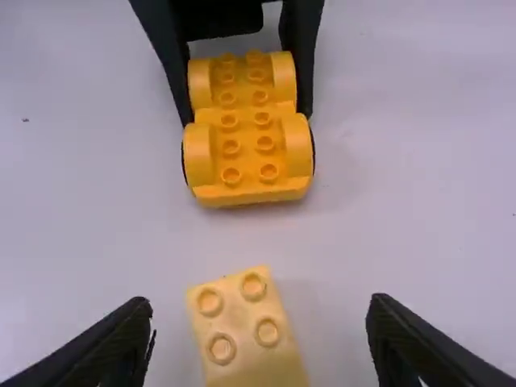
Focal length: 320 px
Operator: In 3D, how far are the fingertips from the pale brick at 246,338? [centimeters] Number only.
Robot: 1.7
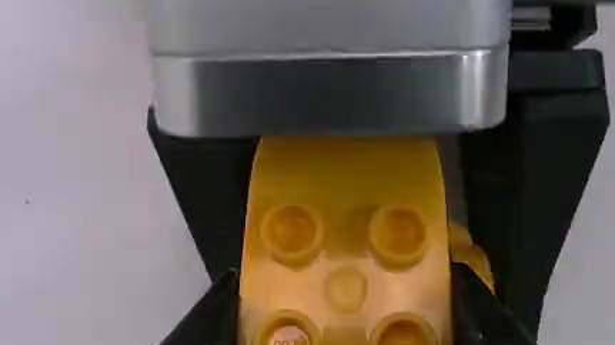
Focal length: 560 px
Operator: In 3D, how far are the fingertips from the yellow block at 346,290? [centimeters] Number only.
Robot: 1.0
